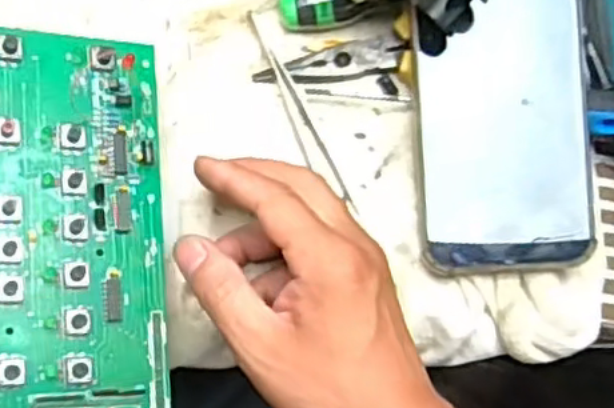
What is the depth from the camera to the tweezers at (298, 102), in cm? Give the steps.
Edge pixels: (264, 10), (353, 212)
True size across the line of sight ≈ 11.6 cm
Size in pixels = √((353 − 264)² + (212 − 10)²) = 221 px
Focal length ≈ 800 px
Depth = focal length × true size ÷ size in pixels = 800 × 11.6 ÷ 221 = 42.0 cm
